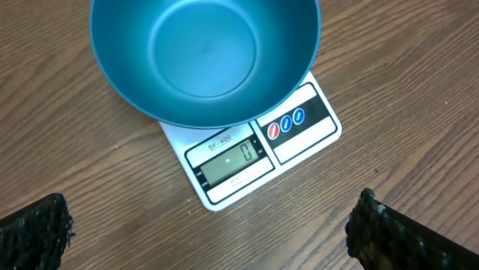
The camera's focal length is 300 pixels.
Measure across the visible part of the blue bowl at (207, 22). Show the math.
Real span ≈ 16.5 cm
Opposite edges: (90, 34), (320, 34)
Apparent span = 320 - 90 = 230 px
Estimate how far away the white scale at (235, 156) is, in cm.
28.9
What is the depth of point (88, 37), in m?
0.318
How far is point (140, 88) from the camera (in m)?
0.246
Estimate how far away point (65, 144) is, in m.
0.291
